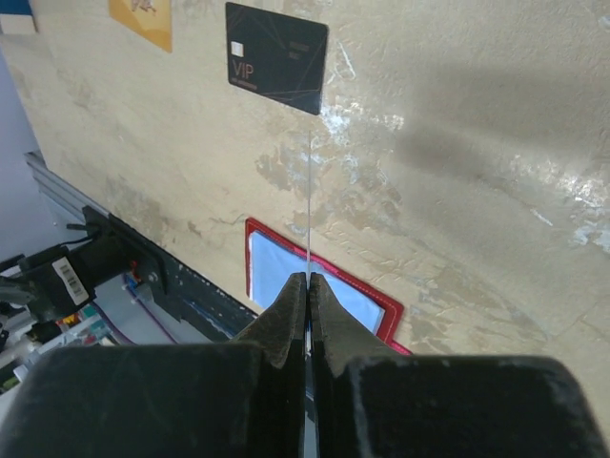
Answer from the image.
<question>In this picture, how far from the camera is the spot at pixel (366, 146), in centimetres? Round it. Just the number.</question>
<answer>23</answer>
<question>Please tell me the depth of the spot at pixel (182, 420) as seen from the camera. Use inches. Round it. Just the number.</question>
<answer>1</answer>
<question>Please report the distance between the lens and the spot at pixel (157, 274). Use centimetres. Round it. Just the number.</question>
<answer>51</answer>
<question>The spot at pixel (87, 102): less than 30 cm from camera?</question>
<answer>nope</answer>
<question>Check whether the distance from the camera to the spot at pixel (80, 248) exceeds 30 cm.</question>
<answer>yep</answer>
